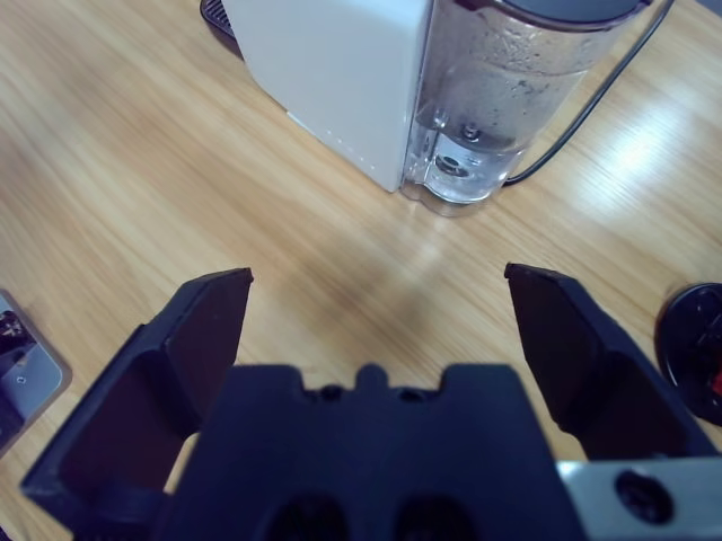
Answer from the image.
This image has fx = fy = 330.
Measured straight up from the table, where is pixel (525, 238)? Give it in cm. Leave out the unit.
0.0

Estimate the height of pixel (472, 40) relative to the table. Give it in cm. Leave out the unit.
14.7

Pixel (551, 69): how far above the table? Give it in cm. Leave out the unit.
14.6

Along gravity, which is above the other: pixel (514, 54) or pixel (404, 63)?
pixel (514, 54)

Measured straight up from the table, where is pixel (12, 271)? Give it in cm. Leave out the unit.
0.0

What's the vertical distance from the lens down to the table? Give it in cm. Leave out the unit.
25.6

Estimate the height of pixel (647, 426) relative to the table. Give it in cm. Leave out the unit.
18.7

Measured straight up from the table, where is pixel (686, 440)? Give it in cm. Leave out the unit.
19.6

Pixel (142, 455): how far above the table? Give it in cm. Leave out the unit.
17.9

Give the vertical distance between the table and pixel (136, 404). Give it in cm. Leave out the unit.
18.3

